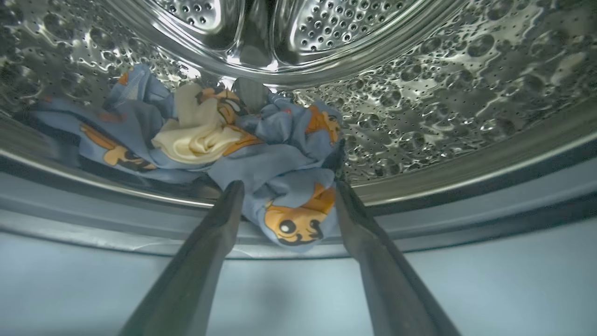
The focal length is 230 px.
please estimate depth for the spot at pixel (54, 241)
Roughly is fine. Say it as you would aloud. Answer: Twelve centimetres
What distance separates the spot at pixel (91, 229) from the camera? Roughly is fine. Say it as you would aloud. Answer: Thirteen centimetres
In this image, is the spot at pixel (126, 207) over 33 centimetres away from the camera? Reply YES or NO. Answer: NO
Depth estimate for the spot at pixel (76, 204), please. Roughly is fine. Say it as you would aloud. Answer: Thirteen centimetres
Now find how far the spot at pixel (126, 207) is from the spot at pixel (45, 280). Roughly is fine. Say it as you would aloud. Answer: Five centimetres
